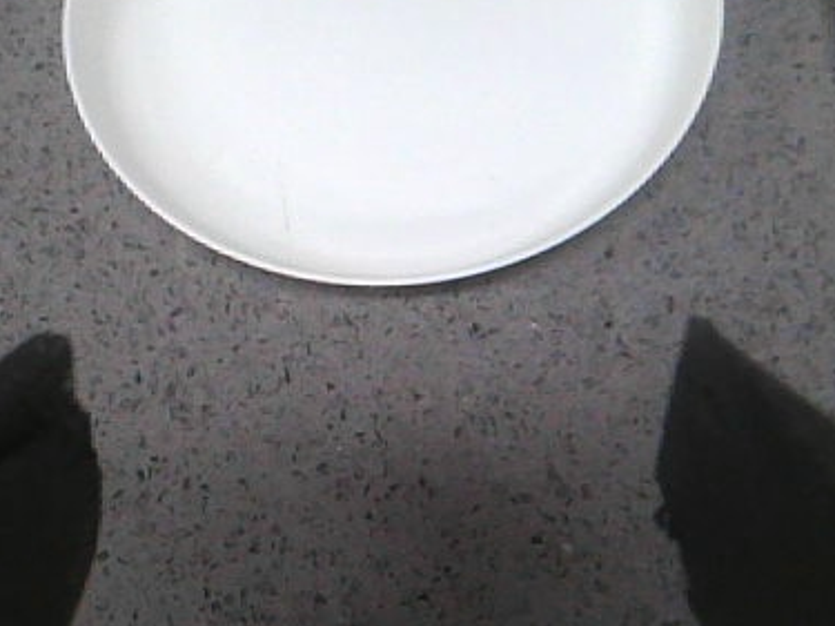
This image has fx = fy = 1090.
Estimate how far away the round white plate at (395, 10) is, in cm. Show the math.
Actual size ≈ 18.2 cm
Opposite edges: (65, 20), (720, 20)
Size in pixels = 720 - 65 = 655 px
Depth = focal length × actual size / size in pixels = 1090 × 18.2 / 655 = 30.3 cm
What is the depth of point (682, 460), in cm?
11.0
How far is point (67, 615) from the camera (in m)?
0.10
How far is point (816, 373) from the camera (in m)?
0.27
